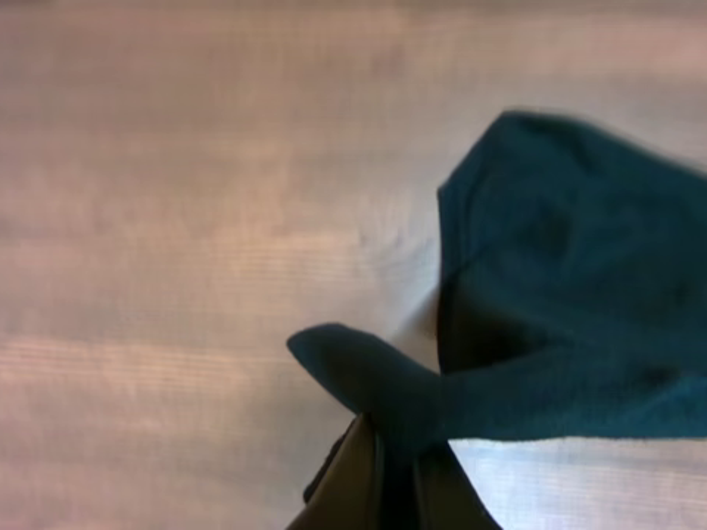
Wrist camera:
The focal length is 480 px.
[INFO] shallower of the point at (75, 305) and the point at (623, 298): The point at (623, 298).
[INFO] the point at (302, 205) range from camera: 485 mm.
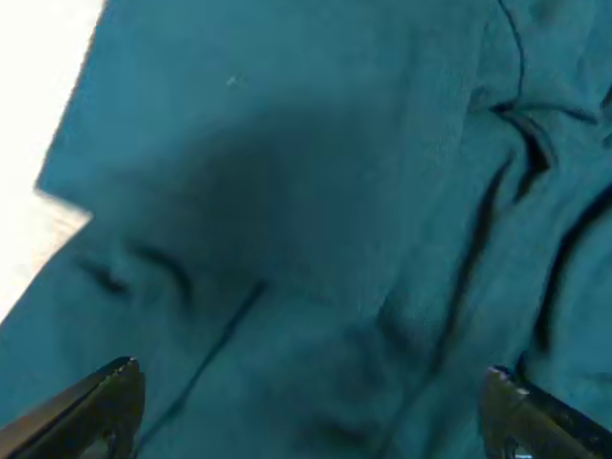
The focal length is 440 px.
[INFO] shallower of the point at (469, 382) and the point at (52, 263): The point at (469, 382).
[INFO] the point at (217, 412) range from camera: 145 mm.
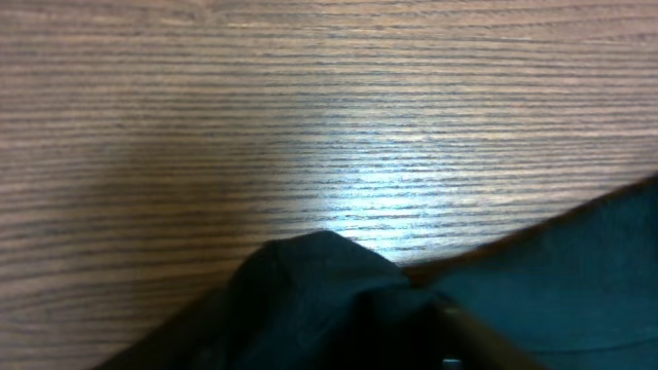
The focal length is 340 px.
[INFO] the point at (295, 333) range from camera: 94 mm.
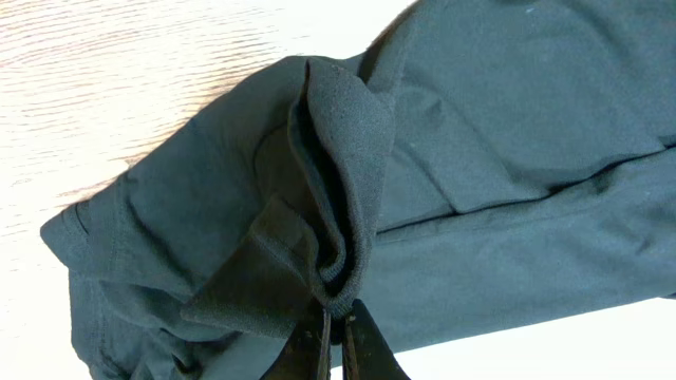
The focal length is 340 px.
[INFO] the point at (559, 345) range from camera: 336 mm.
